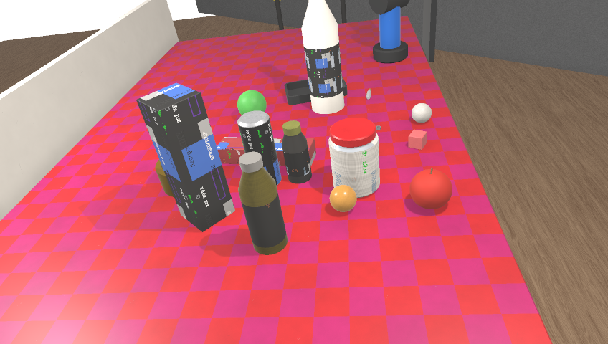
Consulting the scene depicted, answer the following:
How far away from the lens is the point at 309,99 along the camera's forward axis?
1.015 meters

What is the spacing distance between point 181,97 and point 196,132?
5.4cm

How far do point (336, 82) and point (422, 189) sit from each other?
0.388 m

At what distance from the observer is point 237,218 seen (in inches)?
27.35

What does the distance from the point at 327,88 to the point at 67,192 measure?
56.9 cm

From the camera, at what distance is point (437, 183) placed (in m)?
0.616

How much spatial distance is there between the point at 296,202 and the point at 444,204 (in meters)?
0.236

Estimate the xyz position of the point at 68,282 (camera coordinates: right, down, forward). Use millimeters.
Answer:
(-348, 164, 624)

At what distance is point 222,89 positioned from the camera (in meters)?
1.155

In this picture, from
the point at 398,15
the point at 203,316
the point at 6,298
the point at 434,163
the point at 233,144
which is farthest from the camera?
the point at 398,15

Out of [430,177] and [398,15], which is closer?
[430,177]

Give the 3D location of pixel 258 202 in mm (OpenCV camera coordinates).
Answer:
(-60, 40, 560)

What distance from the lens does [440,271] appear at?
55.1cm

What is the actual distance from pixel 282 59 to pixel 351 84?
12.48 inches

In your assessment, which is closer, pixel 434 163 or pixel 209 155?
pixel 209 155

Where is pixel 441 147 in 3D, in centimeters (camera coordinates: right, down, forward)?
(25.5, -4.5, 78.4)

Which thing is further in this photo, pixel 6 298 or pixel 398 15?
pixel 398 15

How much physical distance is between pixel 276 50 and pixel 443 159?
79.5 cm

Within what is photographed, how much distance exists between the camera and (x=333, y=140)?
0.651 metres

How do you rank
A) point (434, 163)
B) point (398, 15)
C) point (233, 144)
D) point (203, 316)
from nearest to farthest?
point (203, 316)
point (434, 163)
point (233, 144)
point (398, 15)

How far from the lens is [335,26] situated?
863 millimetres

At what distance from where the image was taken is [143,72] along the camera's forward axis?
4.384ft

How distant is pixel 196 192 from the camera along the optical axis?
0.641 metres
